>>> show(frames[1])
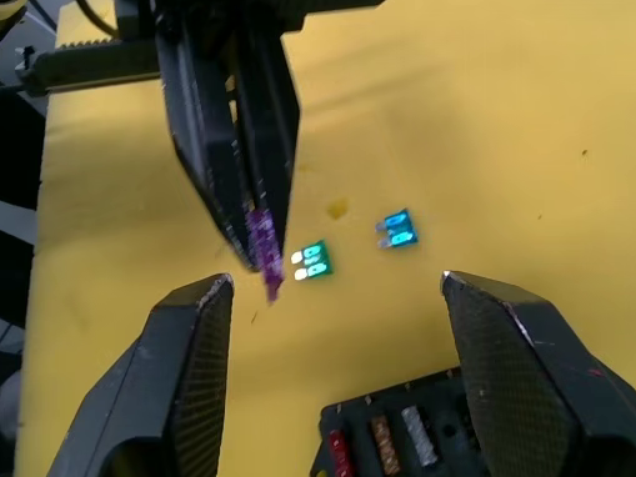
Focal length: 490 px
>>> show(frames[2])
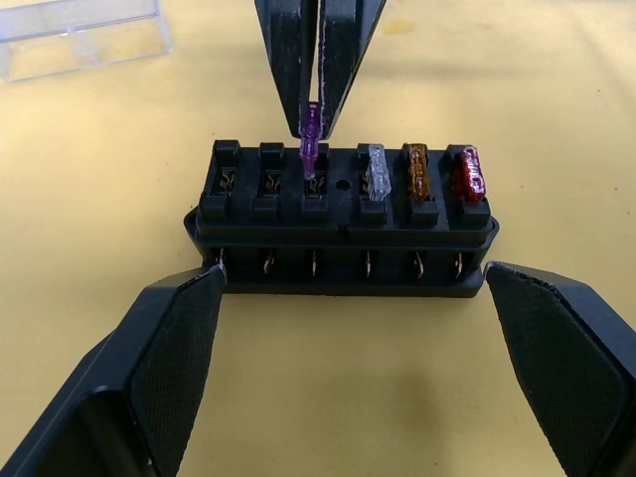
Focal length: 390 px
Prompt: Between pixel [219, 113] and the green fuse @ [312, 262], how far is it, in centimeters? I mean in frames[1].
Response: 13 cm

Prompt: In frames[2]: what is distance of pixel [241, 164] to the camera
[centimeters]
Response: 14 cm

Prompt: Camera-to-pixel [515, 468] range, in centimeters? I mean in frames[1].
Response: 7 cm

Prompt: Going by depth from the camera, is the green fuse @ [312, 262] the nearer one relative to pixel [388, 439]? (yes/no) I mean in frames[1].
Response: no

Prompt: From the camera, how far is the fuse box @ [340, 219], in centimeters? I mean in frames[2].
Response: 12 cm

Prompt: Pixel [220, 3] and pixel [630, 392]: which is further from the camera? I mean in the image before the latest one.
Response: pixel [220, 3]

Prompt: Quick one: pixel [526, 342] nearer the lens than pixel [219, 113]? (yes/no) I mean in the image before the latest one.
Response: yes

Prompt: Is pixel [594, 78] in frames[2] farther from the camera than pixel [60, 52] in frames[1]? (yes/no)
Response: yes

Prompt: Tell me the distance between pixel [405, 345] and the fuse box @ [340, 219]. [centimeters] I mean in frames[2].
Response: 4 cm

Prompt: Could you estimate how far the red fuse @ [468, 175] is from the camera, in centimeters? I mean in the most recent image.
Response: 12 cm

